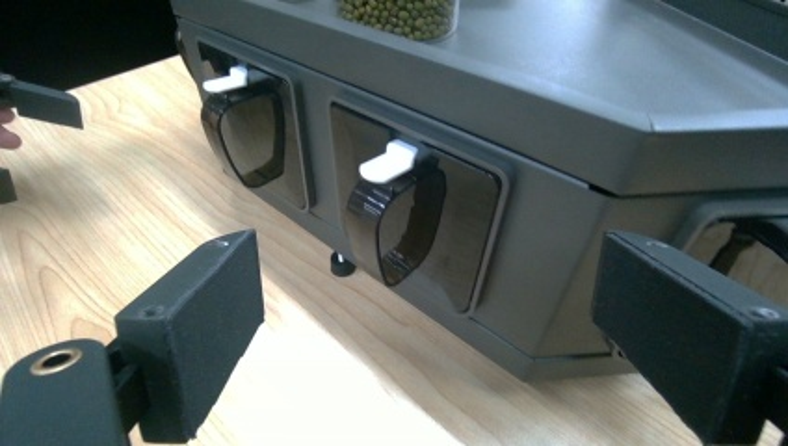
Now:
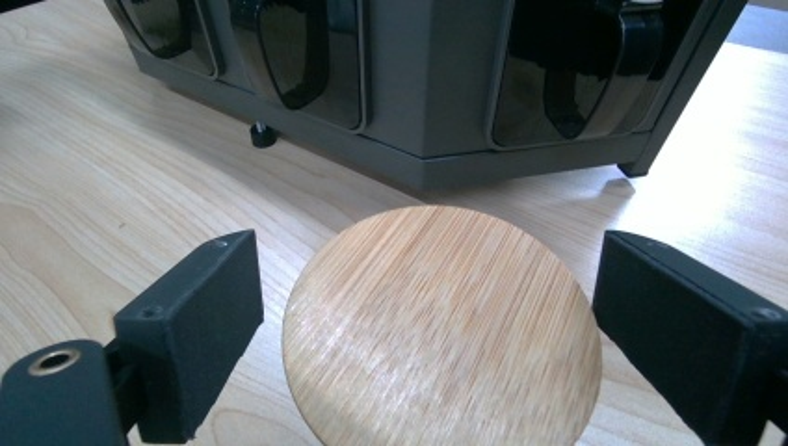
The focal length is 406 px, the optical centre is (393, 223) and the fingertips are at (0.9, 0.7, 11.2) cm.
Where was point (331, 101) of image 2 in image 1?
[437, 271]
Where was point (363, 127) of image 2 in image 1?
[472, 310]
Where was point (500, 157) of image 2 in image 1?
[615, 357]
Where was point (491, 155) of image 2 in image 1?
[603, 357]
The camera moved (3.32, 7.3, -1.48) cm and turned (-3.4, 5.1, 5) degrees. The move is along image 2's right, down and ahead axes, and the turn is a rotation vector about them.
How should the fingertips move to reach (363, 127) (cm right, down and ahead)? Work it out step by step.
Same point in image 1: (472, 310)
Lens distortion: small
Without the rotation = (472, 310) rotated by (3.4, -5.1, -5) degrees = (440, 279)
Parallax in y = 279 − 127 = 152 px
Pixels from centre = 279 − 223 = 56 px
Depth = (focal length × move down − pixels from centre × move ahead) ÷ parallax = (406 × 7.3 − 56 × (-1.48)) ÷ 152 = (2963.8 − (-82.88)) ÷ 152 = 3046.68 ÷ 152 = 20.0 cm
Right of the camera = (x − centre x) × depth ÷ focal length = (363 − 393) × 20.0 ÷ 406 = -1.5 cm
Down from the camera = (y − centre y) × depth ÷ focal length = (127 − 223) × 20.0 ÷ 406 = -4.7 cm
From the fingertips = (right, down, depth) − fingertips = (-1.5, -4.7, 20.0) − (0.9, 0.7, 11.2) = (-2.4, -5.4, 8.8) cm
Between the fingers? no
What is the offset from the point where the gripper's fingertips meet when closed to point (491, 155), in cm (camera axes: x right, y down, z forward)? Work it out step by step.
Same point in image 1: (603, 357)
Lens distortion: small
Without the rotation = (603, 357) rotated by (3.4, -5.1, -5) degrees = (565, 310)
Parallax in y = 310 − 155 = 155 px
Pixels from centre = 310 − 223 = 87 px
Depth = (focal length × move down − pixels from centre × move ahead) ÷ parallax = (406 × 7.3 − 87 × (-1.48)) ÷ 155 = (2963.8 − (-128.76)) ÷ 155 = 3092.56 ÷ 155 = 20.0 cm
Right of the camera = (x − centre x) × depth ÷ focal length = (491 − 393) × 20.0 ÷ 406 = 4.8 cm
Down from the camera = (y − centre y) × depth ÷ focal length = (155 − 223) × 20.0 ÷ 406 = -3.3 cm
From the fingertips = (right, down, depth) − fingertips = (4.8, -3.3, 20.0) − (0.9, 0.7, 11.2) = (3.9, -4.0, 8.8) cm
Between the fingers? no
